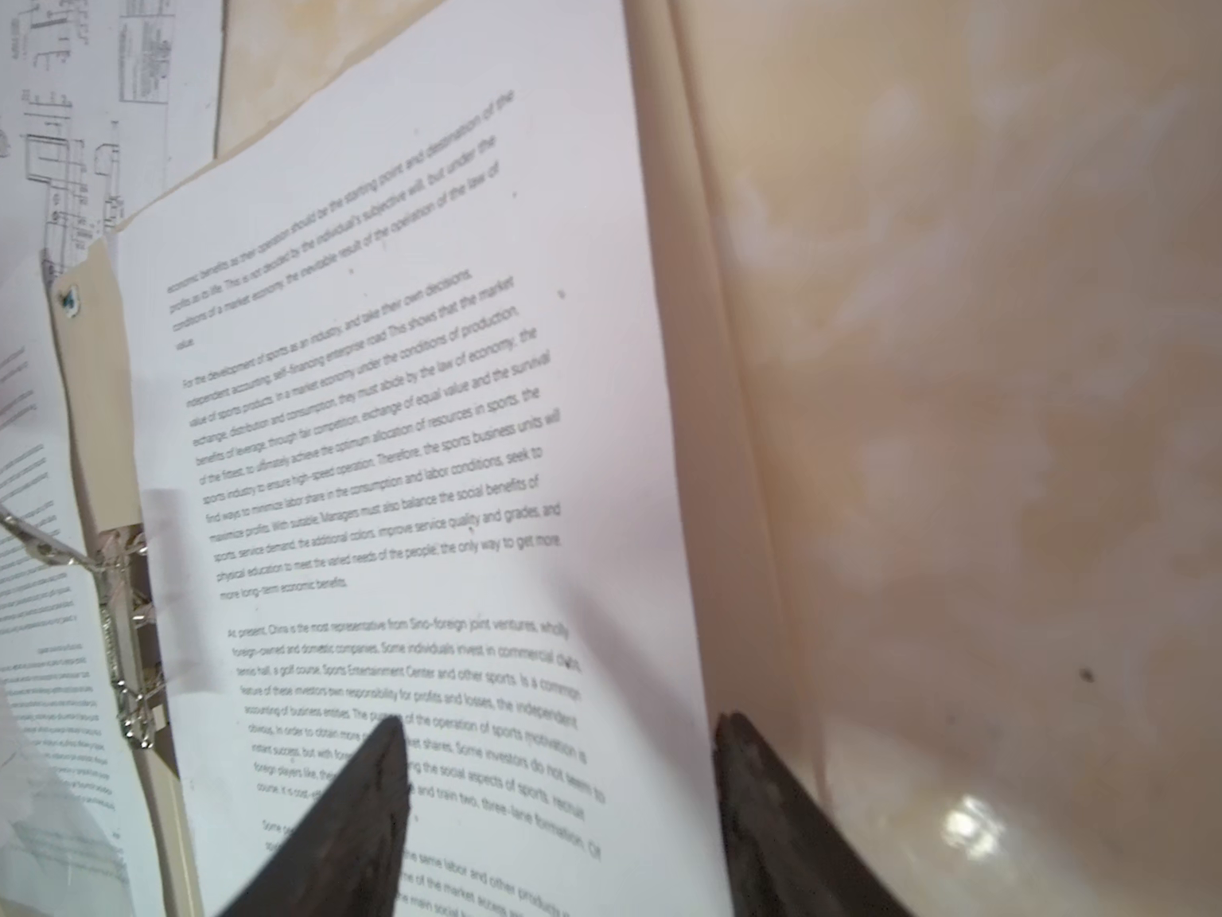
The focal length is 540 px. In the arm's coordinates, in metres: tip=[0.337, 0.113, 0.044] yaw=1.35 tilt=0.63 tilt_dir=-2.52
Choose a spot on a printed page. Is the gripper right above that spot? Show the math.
Printed page: at (406, 450)
Going straight down, the gripper lands at: (621, 666)
Error right in the picture ≈ -0.062 m
Error up in the picture ≈ 0.045 m
Picture right, in the arm's axes = (cos(yaw), sin(yaw)) = (cos(1.35), sin(1.35)) = (0.219, 0.976)
Picture up, in the arm's axes = (-sin(yaw), cos(yaw)) = (-0.976, 0.219)
Move = error right × picture right + error up × picture up = -0.062 × (0.219, 0.976) + 0.045 × (-0.976, 0.219) = (-0.057, -0.051) m
Target = tip + move = (0.337, 0.113) + (-0.057, -0.051) = (0.280, 0.062) m
Distance to move = √((-0.057)² + (-0.051)²) = 0.076 m
Lined up (within 0.02 m)? 0.076 ≥ 0.02, so no
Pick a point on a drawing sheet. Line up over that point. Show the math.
Drawing sheet: at (88, 46)
Going straight down, the gripper lands at: (621, 666)
Error right in the picture ≈ -0.225 m
Error up in the picture ≈ 0.189 m
Picture right, in the arm's axes = (cos(yaw), sin(yaw)) = (cos(1.35), sin(1.35)) = (0.219, 0.976)
Picture up, in the arm's axes = (-sin(yaw), cos(yaw)) = (-0.976, 0.219)
Move = error right × picture right + error up × picture up = -0.225 × (0.219, 0.976) + 0.189 × (-0.976, 0.219) = (-0.234, -0.178) m
Target = tip + move = (0.337, 0.113) + (-0.234, -0.178) = (0.103, -0.065) m
Distance to move = √((-0.234)² + (-0.178)²) = 0.294 m
Lined up before moving (within 0.02 m)? 0.294 ≥ 0.02, so no
